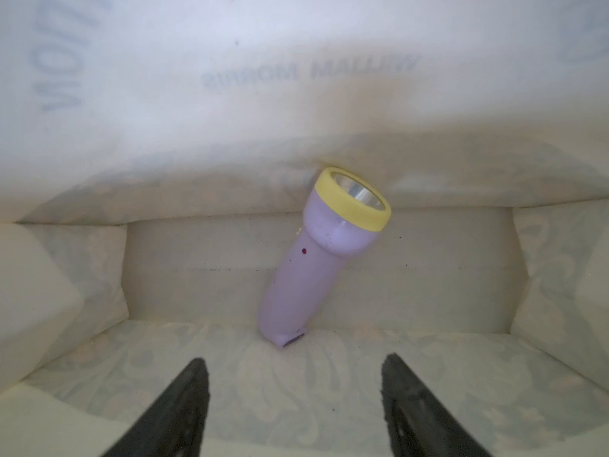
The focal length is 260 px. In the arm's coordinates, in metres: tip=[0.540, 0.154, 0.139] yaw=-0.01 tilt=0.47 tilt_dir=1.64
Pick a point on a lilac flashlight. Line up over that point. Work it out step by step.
Lilac flashlight: pixel (310, 266)
Going straight down, the gripper lands at: (300, 307)
Offset right in the image ≈ 0.006 m
Offset up in the image ≈ 0.027 m
Image right, in the arm's axes = (cos(yaw), sin(yaw)) = (cos(-0.01), sin(-0.01)) = (1.000, -0.010)
Image up, in the arm's axes = (-sin(yaw), cos(yaw)) = (0.010, 1.000)
Move = offset right · image right + offset up · image up = 0.006 · (1.000, -0.010) + 0.027 · (0.010, 1.000) = (0.006, 0.027) m
New position = tip + move = (0.540, 0.154) + (0.006, 0.027) = (0.546, 0.181) m
Distance to move = √(0.006² + 0.027²) = 0.028 m
Lined up before moving (within 0.02 m)? 0.028 ≥ 0.02, so no
